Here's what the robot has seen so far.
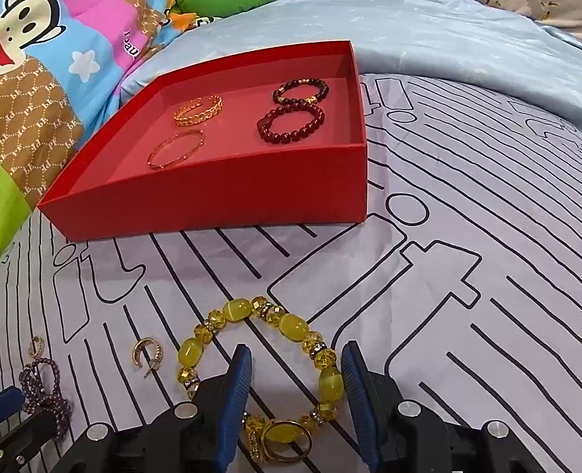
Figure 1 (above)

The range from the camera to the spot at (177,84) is 335 mm.
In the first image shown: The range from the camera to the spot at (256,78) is 326 mm.
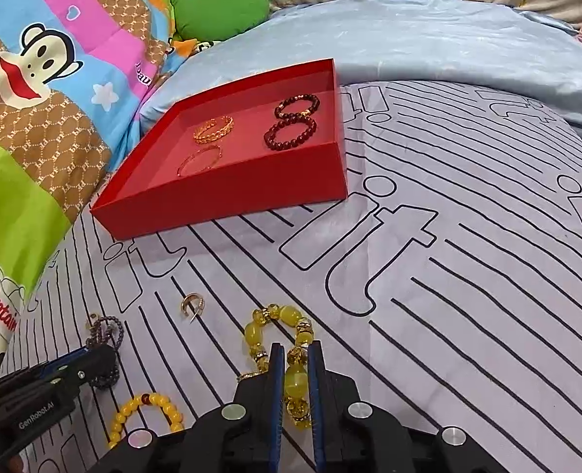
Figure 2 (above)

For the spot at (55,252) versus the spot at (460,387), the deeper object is the spot at (55,252).
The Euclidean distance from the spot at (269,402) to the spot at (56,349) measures 269 mm.
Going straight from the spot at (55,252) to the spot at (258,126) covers 330 mm.
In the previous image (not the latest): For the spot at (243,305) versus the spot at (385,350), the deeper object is the spot at (243,305).
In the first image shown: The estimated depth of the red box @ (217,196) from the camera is 160 mm.
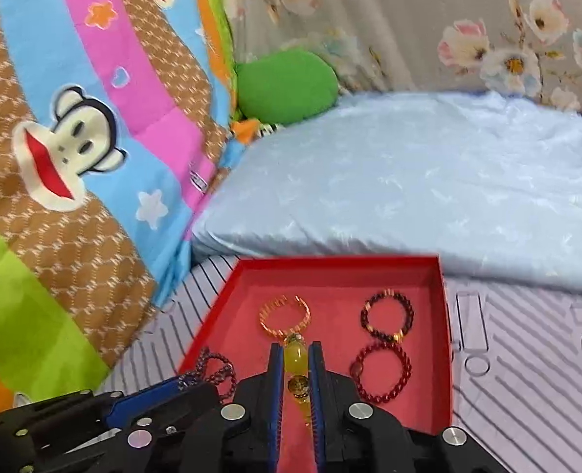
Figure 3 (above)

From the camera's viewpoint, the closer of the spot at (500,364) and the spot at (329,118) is the spot at (500,364).
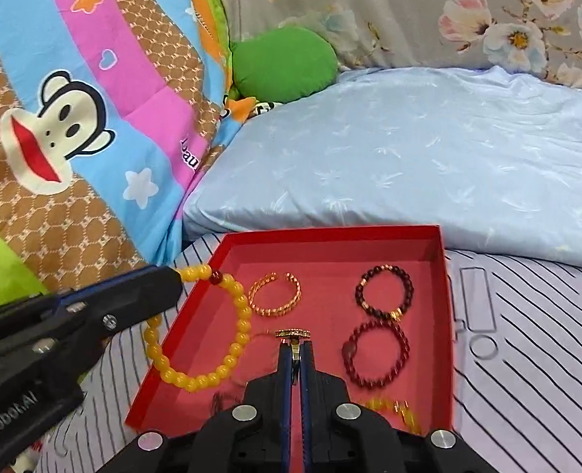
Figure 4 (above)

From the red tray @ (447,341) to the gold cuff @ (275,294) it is 187 mm.
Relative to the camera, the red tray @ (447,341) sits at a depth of 189 mm.
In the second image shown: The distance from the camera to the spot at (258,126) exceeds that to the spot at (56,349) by 140 mm.
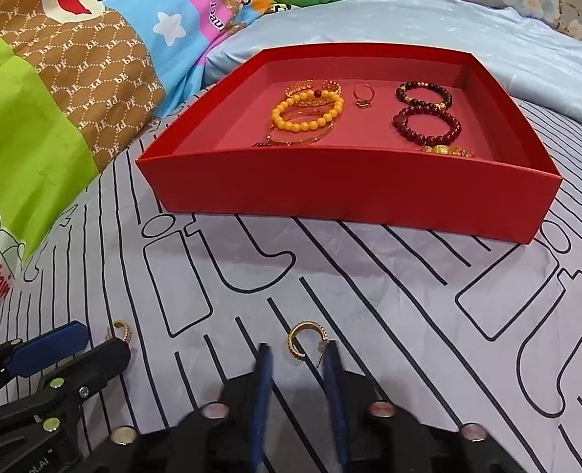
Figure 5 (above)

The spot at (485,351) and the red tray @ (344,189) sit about 103 mm from each other.
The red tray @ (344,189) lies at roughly 150 mm from the camera.
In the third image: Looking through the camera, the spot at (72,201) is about 348 mm away.
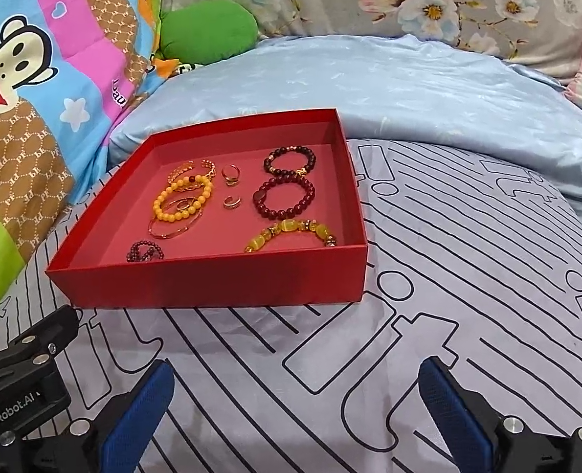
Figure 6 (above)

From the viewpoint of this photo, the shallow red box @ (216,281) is 179 mm away.
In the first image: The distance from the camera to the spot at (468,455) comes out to 55 mm.
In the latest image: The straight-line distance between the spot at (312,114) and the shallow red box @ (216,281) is 244 mm.
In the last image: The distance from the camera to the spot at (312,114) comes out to 338 mm.
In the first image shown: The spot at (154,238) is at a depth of 189 mm.
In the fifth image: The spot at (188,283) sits 163 mm from the camera.
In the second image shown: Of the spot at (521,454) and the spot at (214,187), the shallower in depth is the spot at (521,454).
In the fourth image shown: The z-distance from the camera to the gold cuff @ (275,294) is 322 mm.
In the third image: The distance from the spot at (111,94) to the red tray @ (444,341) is 594 mm.
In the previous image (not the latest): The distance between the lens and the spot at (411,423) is 62 mm.
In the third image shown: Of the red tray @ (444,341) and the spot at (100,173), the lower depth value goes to the red tray @ (444,341).
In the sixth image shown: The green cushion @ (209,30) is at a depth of 796 mm.
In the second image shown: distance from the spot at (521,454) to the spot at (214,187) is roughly 258 mm
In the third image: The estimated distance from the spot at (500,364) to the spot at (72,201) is 553 mm.
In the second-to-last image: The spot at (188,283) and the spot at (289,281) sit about 58 mm from each other.
